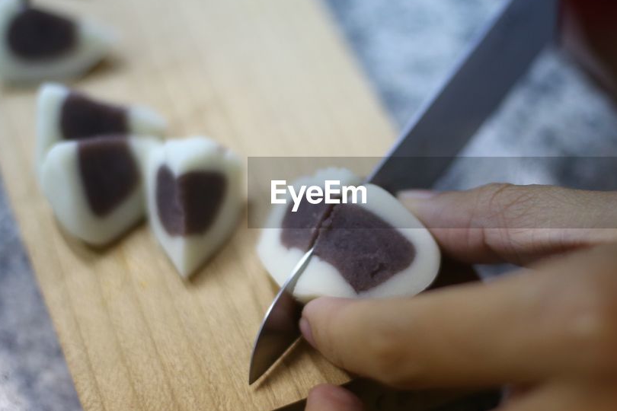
### How wide must the gripper open to fit around the sliced mochi at x=350, y=245 (centimetres)?
around 2.6 cm

### Figure out the length of the sliced mochi at x=350, y=245. (in centimetres)
around 4.0 cm

### For the log: distance between the white mochi piece at x=326, y=270 and the sliced mochi at x=350, y=245 (centimetres)?
around 0.8 cm

### longest dimension the white mochi piece at x=326, y=270
(in centimetres)
around 4.0 cm

### How broad is the white mochi piece at x=326, y=270 (centimetres)?
around 2.8 cm

